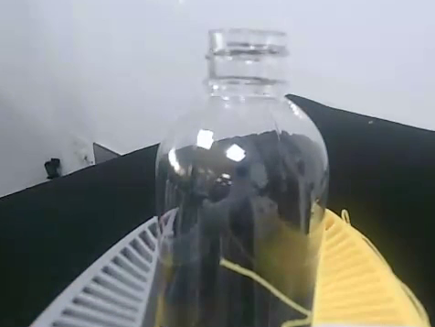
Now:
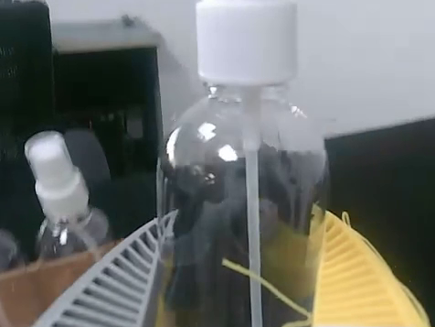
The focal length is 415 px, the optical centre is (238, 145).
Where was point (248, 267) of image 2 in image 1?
moved
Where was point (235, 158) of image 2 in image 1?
moved
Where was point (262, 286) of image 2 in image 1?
moved
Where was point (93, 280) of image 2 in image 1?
on the gripper
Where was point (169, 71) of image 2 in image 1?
out of view
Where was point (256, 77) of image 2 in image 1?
moved
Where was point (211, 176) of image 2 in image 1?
moved
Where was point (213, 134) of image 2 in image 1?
moved
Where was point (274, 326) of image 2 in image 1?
moved
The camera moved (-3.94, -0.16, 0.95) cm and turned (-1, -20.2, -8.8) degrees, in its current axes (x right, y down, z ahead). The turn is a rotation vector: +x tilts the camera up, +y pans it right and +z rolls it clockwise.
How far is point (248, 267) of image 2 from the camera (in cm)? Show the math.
Match in image 1: it moved, so can't triangulate
Depth by eye ≈ 9.2 cm
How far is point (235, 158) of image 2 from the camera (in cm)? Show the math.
Match in image 1: it moved, so can't triangulate
Depth by eye ≈ 8.9 cm
